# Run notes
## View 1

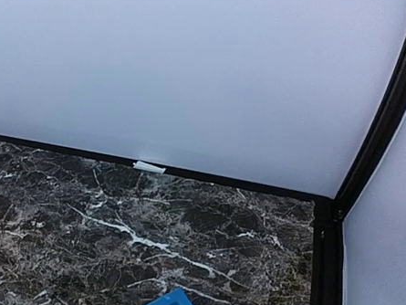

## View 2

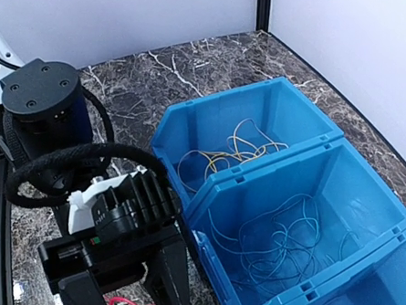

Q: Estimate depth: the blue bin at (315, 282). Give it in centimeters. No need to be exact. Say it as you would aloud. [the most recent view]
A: Twenty-seven centimetres
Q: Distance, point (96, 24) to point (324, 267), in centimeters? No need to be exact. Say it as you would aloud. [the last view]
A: Seventy-four centimetres
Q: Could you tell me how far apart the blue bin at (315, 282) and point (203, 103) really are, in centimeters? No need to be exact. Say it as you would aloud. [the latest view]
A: Twenty-nine centimetres
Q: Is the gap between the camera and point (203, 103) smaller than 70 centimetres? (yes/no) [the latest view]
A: Yes
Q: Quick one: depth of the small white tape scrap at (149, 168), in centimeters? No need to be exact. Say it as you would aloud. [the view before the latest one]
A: Fifty-nine centimetres
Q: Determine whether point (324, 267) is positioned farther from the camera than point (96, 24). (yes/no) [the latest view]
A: No
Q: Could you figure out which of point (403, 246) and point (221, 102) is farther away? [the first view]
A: Point (221, 102)
